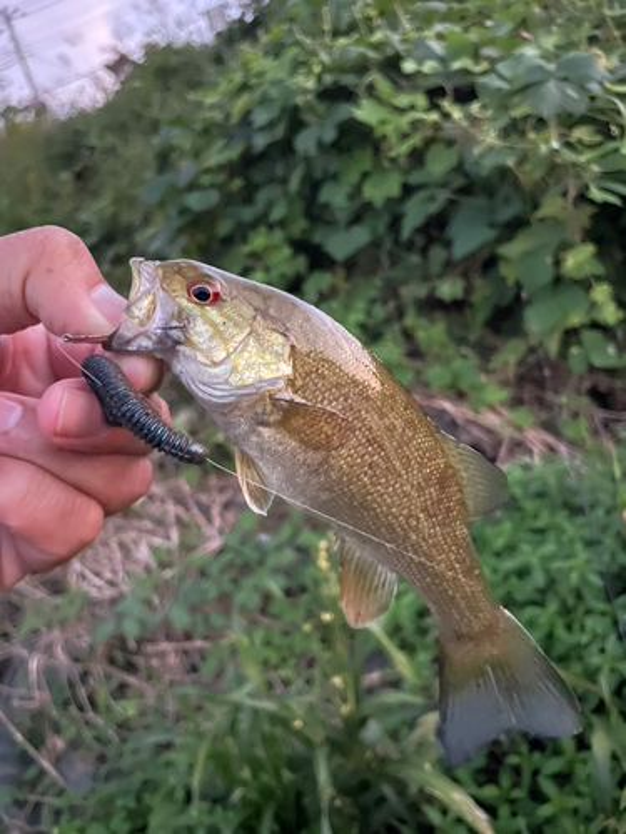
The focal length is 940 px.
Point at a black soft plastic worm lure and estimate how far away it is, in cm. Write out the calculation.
Pixel: (136, 411)
Edges: (82, 364), (202, 462)
Size in the image = sqrt((202 - 82)**2 + (462 - 364)**2) = 155 px
Real size ~ 4.0 cm
Depth = focal length * real size / size in the image = 940 * 4.0 / 155 = 24.3 cm
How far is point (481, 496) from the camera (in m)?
0.285
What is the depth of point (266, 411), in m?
0.268
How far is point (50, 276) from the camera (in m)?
0.292
